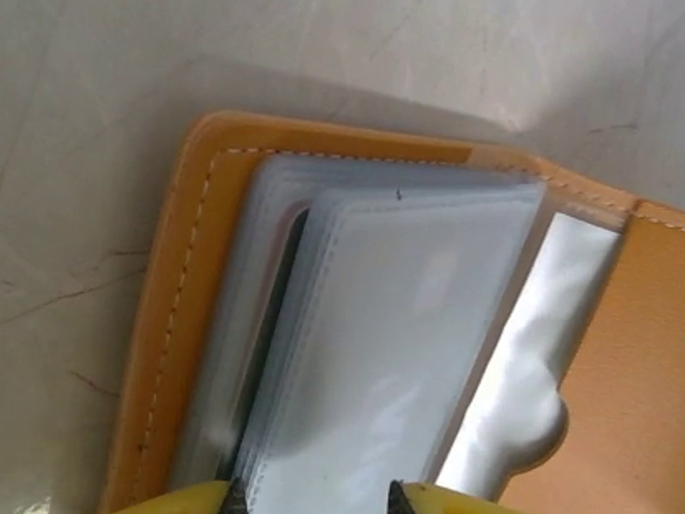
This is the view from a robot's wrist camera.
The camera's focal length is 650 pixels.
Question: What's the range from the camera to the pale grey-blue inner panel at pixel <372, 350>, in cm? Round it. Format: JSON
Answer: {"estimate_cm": 11}

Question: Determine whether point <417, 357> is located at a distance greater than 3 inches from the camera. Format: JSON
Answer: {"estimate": true}

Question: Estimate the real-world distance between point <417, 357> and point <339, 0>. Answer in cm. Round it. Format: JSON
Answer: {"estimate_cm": 6}

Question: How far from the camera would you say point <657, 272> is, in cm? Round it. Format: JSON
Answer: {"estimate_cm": 13}

